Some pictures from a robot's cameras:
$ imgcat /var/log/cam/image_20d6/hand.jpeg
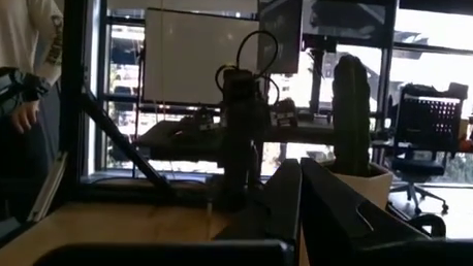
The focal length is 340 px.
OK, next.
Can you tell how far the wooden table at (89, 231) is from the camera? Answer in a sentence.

The camera's distance to the wooden table at (89, 231) comes out to 0.640 m.

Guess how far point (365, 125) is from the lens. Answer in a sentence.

From the lens, point (365, 125) is about 0.603 m away.

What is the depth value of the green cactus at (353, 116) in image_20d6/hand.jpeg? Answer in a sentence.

Looking through the camera, the green cactus at (353, 116) in image_20d6/hand.jpeg is about 0.600 m away.

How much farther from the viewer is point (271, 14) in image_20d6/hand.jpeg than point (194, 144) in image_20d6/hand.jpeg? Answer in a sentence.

The range offset of point (271, 14) in image_20d6/hand.jpeg beyond point (194, 144) in image_20d6/hand.jpeg is 0.285 m.

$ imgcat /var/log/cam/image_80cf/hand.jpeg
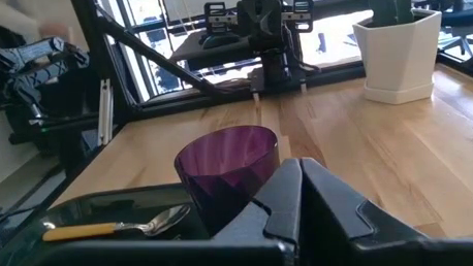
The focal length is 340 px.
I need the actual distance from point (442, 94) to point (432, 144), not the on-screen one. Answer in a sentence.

Taking depth into account, point (442, 94) and point (432, 144) are 0.190 m apart.

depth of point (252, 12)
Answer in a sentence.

The range from the camera to point (252, 12) is 0.521 m.

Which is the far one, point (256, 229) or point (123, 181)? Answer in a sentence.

When point (256, 229) and point (123, 181) are compared by camera distance, the farther is point (123, 181).

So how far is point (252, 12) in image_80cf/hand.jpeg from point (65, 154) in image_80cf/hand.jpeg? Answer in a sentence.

In the real scene, point (252, 12) in image_80cf/hand.jpeg and point (65, 154) in image_80cf/hand.jpeg are separated by 0.624 m, point to point.

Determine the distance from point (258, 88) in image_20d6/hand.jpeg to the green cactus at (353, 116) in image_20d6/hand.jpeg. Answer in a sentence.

The estimated distance from the green cactus at (353, 116) in image_20d6/hand.jpeg to point (258, 88) in image_20d6/hand.jpeg is 0.184 m.

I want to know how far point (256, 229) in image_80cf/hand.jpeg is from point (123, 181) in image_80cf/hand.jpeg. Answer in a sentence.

The actual distance between point (256, 229) in image_80cf/hand.jpeg and point (123, 181) in image_80cf/hand.jpeg is close to 0.517 m.

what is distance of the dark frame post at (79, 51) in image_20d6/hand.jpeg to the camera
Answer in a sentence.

Relative to the camera, the dark frame post at (79, 51) in image_20d6/hand.jpeg sits at a depth of 0.734 m.

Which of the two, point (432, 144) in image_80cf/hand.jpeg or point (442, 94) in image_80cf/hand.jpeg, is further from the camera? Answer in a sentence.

Of the two, point (432, 144) in image_80cf/hand.jpeg and point (442, 94) in image_80cf/hand.jpeg, the farther is point (442, 94) in image_80cf/hand.jpeg.

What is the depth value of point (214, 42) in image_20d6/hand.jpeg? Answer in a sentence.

The range from the camera to point (214, 42) in image_20d6/hand.jpeg is 3.472 m.

